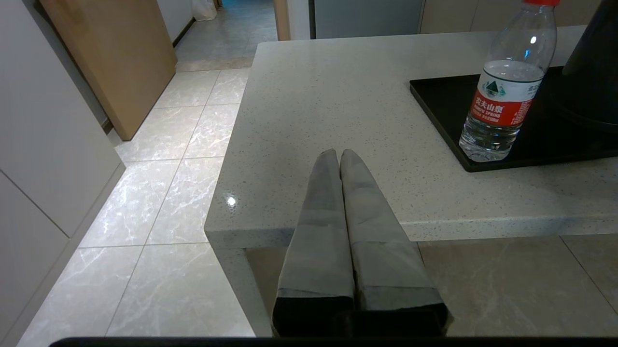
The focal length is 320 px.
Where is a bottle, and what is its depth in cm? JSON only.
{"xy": [504, 97], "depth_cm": 37.9}
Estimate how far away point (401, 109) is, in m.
0.573
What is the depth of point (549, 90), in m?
0.569
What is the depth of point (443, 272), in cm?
119.4
